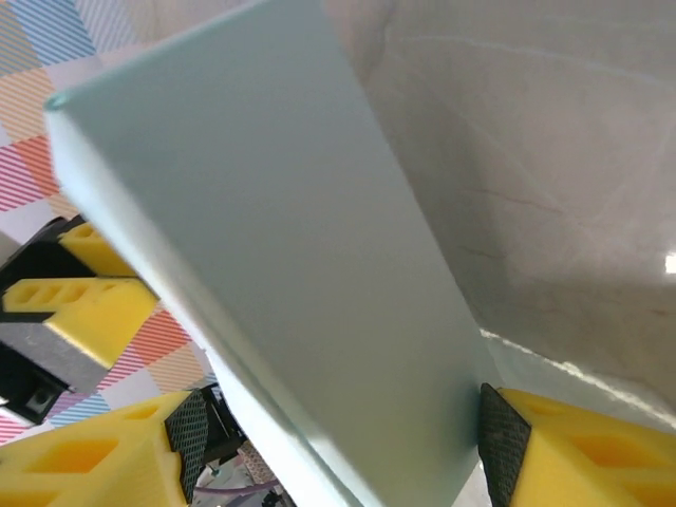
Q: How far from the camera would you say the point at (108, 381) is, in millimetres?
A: Approximately 755 millimetres.
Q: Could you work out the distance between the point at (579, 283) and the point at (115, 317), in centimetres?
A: Somewhere around 17.3 centimetres.
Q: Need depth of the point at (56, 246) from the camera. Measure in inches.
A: That's 8.3 inches.
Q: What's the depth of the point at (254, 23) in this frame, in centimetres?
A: 6.1 centimetres from the camera.
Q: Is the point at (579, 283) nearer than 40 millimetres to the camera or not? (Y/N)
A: N
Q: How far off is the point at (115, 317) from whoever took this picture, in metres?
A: Depth: 0.177 metres.
